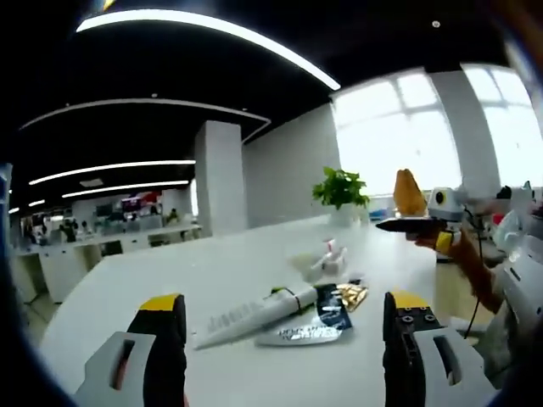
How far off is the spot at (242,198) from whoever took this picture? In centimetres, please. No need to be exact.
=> 317 cm.
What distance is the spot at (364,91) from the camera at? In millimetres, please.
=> 2057 mm.
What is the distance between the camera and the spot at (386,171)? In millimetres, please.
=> 2067 mm.
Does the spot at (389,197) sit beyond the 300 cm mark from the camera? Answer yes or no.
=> No.
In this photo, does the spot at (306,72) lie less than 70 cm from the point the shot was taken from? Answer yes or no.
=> No.
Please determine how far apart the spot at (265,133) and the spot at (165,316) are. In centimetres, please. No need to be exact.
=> 403 cm.
